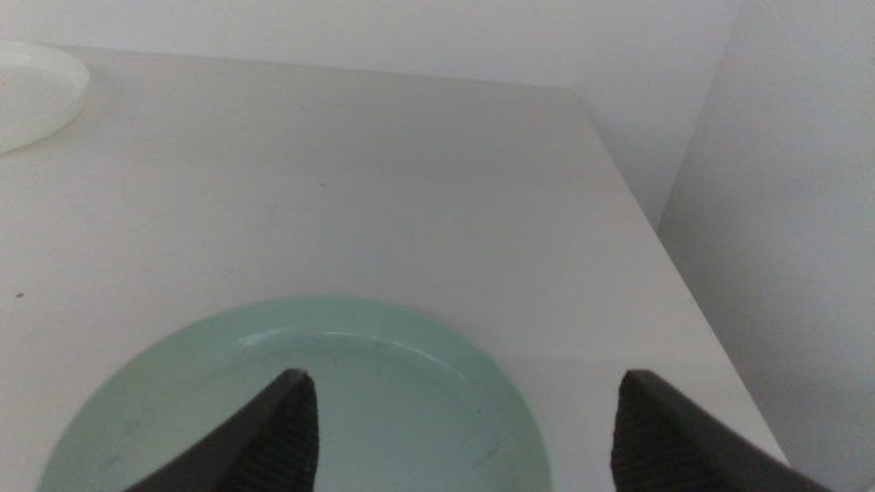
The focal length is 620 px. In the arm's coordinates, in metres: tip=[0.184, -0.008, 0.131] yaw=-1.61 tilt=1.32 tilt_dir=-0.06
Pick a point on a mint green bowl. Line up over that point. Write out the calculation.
Mint green bowl: at (205, 409)
Spot straight below the gripper: below the image
Offset right in the image ~ -0.094 m
Offset up in the image ~ 0.095 m
Image right, in the arm's axes = (cos(yaw), sin(yaw)) = (cos(-1.61), sin(-1.61)) = (-0.039, -0.999)
Image up, in the arm's axes = (-sin(yaw), cos(yaw)) = (0.999, -0.039)
Move = offset right * image right + offset up * image up = -0.094 * (-0.039, -0.999) + 0.095 * (0.999, -0.039) = (0.099, 0.090) m
New position = tip + move = (0.184, -0.008) + (0.099, 0.090) = (0.283, 0.082) m
Distance to move = sqrt(0.099**2 + 0.090**2) = 0.134 m
Lined up before the move (within 0.02 m)? 0.134 >= 0.02, so no
